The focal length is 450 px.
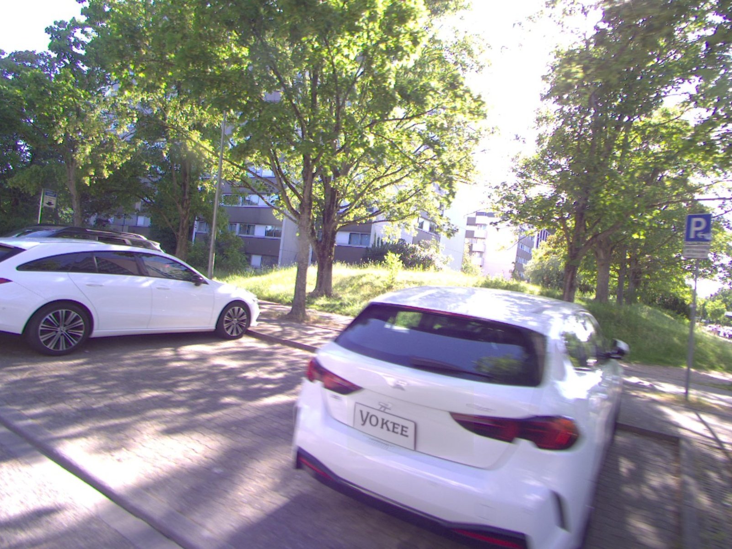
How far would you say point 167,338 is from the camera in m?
7.60

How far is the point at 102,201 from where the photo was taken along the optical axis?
27323 mm

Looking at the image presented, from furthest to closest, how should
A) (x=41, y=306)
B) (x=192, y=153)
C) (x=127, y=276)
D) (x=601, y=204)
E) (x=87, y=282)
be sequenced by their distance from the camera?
(x=192, y=153) > (x=601, y=204) > (x=127, y=276) > (x=87, y=282) > (x=41, y=306)

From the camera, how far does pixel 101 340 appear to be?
701 centimetres

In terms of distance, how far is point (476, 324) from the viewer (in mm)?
2437

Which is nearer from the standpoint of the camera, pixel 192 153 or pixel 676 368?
pixel 676 368

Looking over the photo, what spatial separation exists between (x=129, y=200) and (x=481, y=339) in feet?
81.9

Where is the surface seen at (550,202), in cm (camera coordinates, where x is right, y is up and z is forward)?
(518, 194, 1245)

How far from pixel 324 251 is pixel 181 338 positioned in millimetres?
9870

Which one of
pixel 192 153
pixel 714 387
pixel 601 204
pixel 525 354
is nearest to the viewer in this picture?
pixel 525 354

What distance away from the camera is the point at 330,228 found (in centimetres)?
1732

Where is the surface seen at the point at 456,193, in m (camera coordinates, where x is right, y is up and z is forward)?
(2.12, 1.83, 10.50)

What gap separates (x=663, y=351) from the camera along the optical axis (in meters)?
12.9

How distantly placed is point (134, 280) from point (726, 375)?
14.0m

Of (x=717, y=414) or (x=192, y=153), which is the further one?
(x=192, y=153)

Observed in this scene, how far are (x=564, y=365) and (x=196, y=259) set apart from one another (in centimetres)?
2889

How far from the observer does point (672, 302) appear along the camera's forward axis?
52.7 meters

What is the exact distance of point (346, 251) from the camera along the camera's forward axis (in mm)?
40966

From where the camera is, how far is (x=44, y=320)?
18.7 ft

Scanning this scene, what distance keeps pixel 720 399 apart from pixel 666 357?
5.45m

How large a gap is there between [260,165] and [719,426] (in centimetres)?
1426

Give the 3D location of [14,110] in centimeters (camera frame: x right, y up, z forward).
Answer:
(-1187, 531, 1610)

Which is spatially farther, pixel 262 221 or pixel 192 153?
pixel 262 221
